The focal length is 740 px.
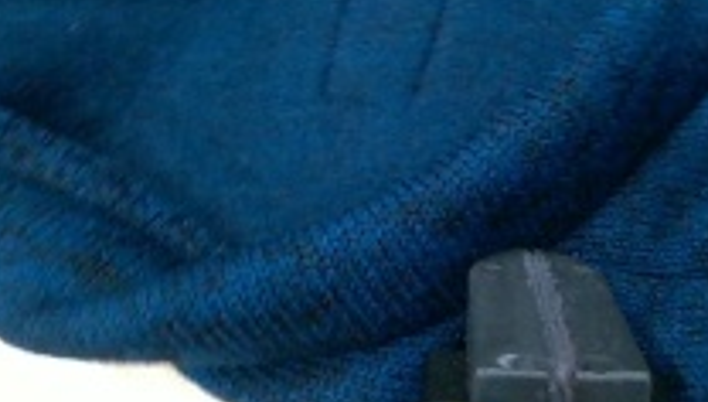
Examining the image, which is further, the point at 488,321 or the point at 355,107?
the point at 355,107

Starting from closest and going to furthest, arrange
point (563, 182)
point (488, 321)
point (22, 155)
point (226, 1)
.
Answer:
point (488, 321) → point (563, 182) → point (22, 155) → point (226, 1)

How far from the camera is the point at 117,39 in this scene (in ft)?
0.48

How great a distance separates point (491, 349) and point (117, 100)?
0.292 feet

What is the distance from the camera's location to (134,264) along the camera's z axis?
109 mm

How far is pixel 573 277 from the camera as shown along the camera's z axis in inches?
3.57

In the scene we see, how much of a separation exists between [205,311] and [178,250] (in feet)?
0.05

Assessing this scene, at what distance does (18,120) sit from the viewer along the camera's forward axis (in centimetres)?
12.7

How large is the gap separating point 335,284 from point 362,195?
20 millimetres

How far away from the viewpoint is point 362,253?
0.314 feet

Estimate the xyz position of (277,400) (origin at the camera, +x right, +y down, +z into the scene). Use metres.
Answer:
(-0.010, 0.026, 0.095)

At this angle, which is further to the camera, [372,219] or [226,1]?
[226,1]

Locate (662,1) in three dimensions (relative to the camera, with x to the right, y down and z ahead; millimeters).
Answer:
(47, -31, 110)

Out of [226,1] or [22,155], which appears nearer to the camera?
[22,155]

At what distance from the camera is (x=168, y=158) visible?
0.13m

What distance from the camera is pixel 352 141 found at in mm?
120

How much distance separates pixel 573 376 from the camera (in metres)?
0.07

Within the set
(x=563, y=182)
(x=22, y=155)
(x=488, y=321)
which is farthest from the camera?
(x=22, y=155)

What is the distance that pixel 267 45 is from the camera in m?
0.14

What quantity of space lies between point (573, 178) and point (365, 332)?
0.118 ft

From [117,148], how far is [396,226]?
0.06m

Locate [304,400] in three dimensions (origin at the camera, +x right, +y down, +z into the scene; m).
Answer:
(-0.006, 0.025, 0.095)
